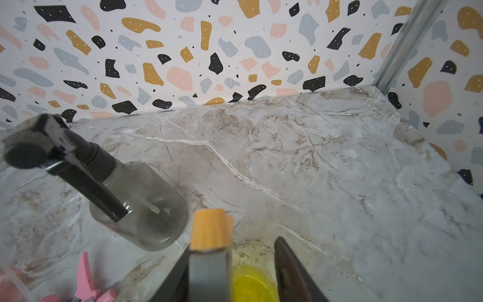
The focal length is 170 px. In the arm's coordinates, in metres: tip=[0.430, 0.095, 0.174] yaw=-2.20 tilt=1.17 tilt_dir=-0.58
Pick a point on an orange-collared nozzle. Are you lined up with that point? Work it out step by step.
Orange-collared nozzle: pixel (209, 235)
Where the gripper would land if it went straight down: (239, 246)
Error right in the picture ≈ -0.008 m
Error up in the picture ≈ -0.004 m
Picture right, in the arm's axes = (cos(yaw), sin(yaw)) = (cos(-2.20), sin(-2.20)) = (-0.589, -0.808)
Picture up, in the arm's axes = (-sin(yaw), cos(yaw)) = (0.808, -0.589)
Move = error right · picture right + error up · picture up = -0.008 · (-0.589, -0.808) + (-0.004) · (0.808, -0.589) = (0.001, 0.009) m
New position = tip + move = (0.430, 0.095) + (0.001, 0.009) = (0.431, 0.104) m
Distance to move = √(0.001² + 0.009²) = 0.009 m
Lined up (within 0.02 m)? 0.009 < 0.02, so yes
